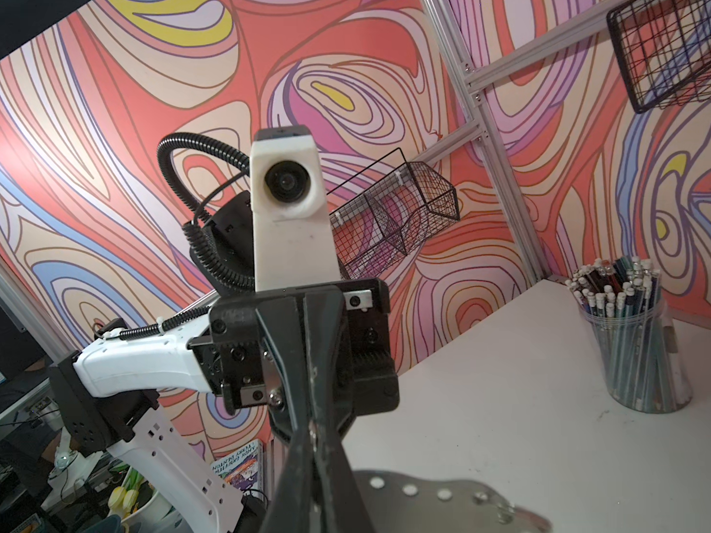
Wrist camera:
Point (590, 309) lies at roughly 46.2 centimeters from the camera.
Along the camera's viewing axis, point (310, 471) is 7.6 centimeters out.
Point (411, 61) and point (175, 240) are 61.7 centimeters apart.
